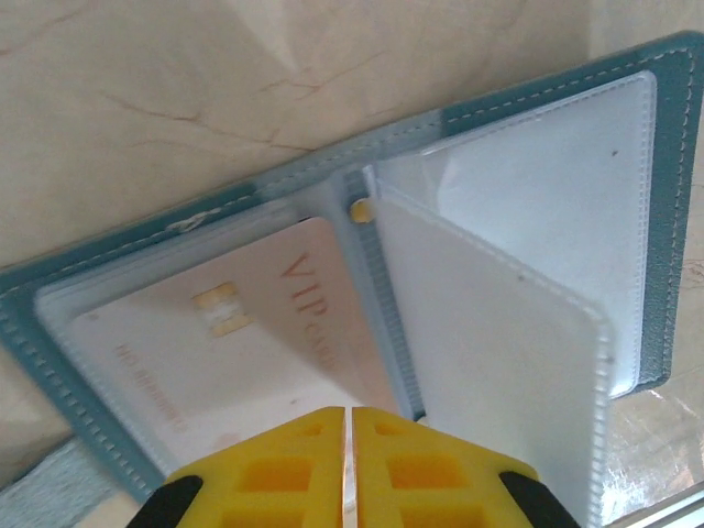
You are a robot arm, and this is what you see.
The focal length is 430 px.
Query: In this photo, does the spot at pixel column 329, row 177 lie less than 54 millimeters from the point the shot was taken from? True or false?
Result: false
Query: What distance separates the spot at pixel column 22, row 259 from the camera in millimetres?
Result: Roughly 82 millimeters from the viewpoint.
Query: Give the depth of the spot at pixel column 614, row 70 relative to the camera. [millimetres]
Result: 90 millimeters or so.
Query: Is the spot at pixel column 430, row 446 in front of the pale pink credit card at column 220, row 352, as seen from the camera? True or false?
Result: true
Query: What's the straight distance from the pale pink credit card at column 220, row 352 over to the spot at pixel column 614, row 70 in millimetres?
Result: About 102 millimeters apart.
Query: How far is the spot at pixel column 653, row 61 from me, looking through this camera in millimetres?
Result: It's 89 millimeters away.
